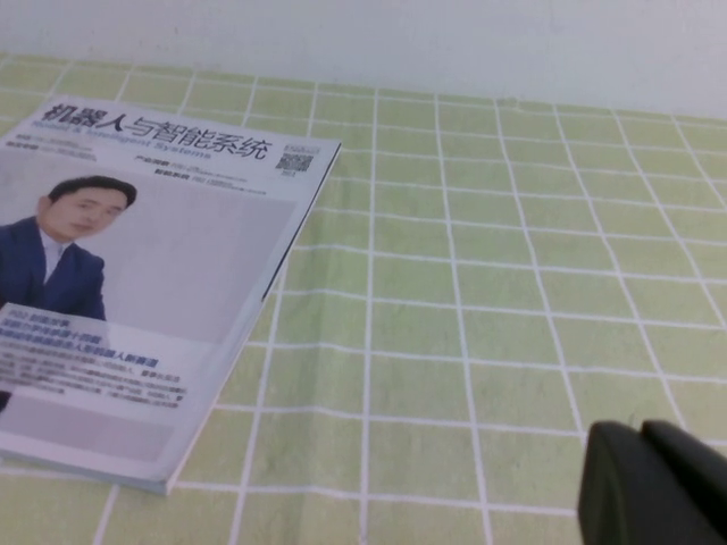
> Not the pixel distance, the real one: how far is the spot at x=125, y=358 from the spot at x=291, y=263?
Approximately 106 mm.
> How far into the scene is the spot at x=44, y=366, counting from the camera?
Roughly 308 mm from the viewpoint.
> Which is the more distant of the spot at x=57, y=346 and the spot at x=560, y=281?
Probably the spot at x=560, y=281.
